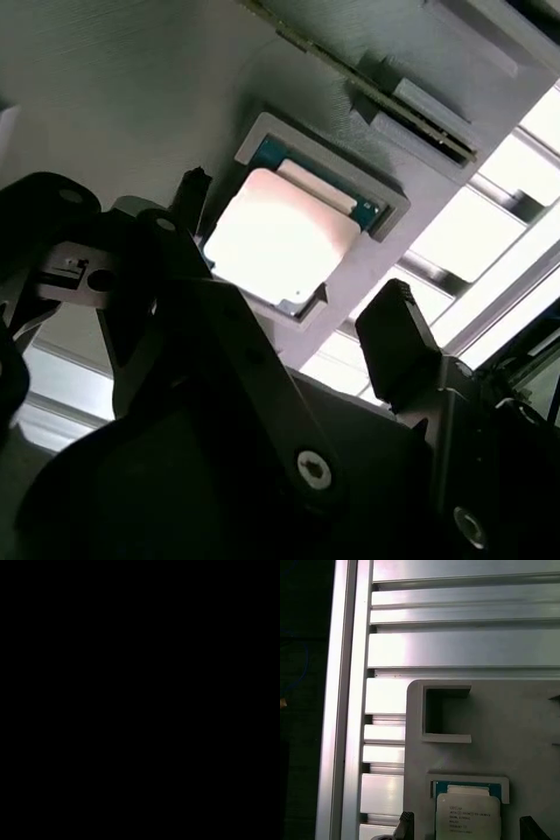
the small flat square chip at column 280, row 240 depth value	15.6 cm
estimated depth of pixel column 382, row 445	8.7 cm
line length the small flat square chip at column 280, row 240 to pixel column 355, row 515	10.0 cm
